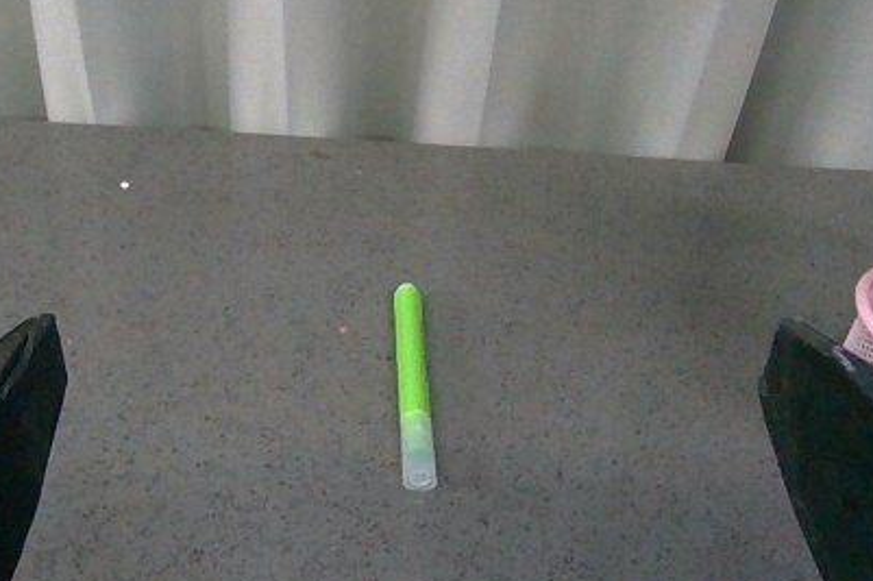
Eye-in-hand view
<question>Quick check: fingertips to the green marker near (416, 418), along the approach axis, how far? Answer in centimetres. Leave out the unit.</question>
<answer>23.1</answer>
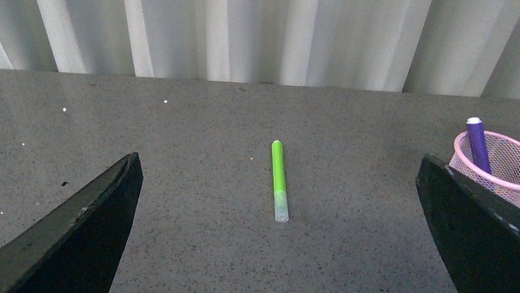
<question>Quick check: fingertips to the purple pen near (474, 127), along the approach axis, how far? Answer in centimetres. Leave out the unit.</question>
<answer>24.3</answer>
